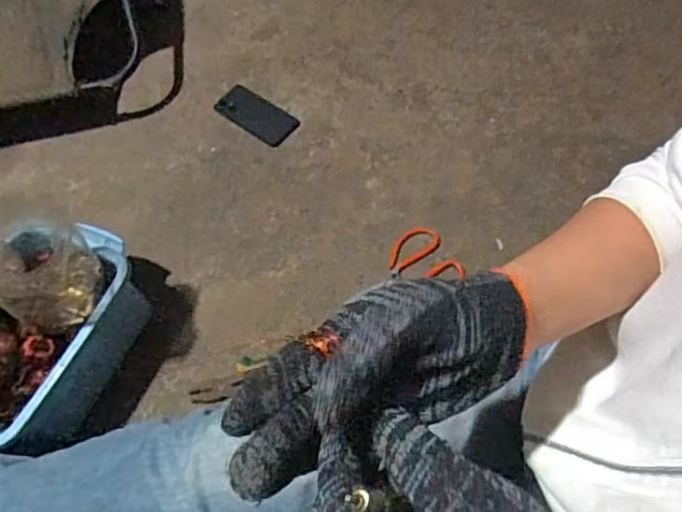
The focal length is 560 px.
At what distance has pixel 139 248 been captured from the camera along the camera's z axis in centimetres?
94.2

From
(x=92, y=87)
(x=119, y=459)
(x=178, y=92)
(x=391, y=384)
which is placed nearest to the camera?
(x=391, y=384)

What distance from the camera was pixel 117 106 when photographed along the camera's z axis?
1.008 metres

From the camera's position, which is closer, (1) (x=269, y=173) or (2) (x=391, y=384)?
(2) (x=391, y=384)

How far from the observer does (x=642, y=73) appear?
1.074 meters

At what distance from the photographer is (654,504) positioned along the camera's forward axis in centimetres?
29.8

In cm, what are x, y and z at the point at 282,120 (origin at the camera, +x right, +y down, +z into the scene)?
(-10.3, -24.8, 101.3)

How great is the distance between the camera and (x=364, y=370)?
267mm

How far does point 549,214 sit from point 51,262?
748mm

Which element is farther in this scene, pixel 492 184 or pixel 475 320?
pixel 492 184

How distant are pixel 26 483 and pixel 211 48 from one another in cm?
76.5

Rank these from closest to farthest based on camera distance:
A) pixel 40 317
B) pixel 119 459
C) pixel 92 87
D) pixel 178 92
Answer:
pixel 119 459, pixel 40 317, pixel 92 87, pixel 178 92

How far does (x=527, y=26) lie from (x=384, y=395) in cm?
105.9

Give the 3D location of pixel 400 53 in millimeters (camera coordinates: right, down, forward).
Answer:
(120, -408, 1085)

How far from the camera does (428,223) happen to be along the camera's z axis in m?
0.943

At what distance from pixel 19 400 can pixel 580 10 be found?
1178 mm

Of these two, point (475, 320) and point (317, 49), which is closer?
point (475, 320)

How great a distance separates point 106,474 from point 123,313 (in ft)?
0.984

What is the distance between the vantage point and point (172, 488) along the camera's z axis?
1.876 ft

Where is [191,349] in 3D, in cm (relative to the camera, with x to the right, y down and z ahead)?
(-21.8, 13.6, 89.2)

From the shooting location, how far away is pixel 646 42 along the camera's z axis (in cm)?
105.8

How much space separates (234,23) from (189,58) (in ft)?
0.375

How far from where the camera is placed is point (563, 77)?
105.9cm
